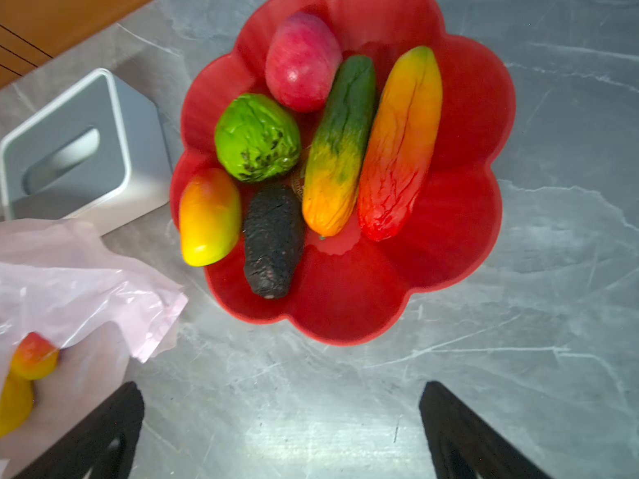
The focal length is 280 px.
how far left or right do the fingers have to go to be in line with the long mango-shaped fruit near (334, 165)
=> Right 38 millimetres
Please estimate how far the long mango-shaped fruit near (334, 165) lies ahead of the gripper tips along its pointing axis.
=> About 139 millimetres
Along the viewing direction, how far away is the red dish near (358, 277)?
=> About 220 millimetres
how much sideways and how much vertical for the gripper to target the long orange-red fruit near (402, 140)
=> Right 81 millimetres, up 59 millimetres
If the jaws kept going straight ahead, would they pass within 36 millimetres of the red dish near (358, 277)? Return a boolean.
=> False
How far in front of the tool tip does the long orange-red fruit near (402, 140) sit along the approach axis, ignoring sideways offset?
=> About 130 millimetres
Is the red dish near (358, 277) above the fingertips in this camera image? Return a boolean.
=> True
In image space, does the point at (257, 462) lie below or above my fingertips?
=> Below
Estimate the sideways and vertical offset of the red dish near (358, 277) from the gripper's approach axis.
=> Right 61 millimetres, down 38 millimetres
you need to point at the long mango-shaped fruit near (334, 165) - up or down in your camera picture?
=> Up
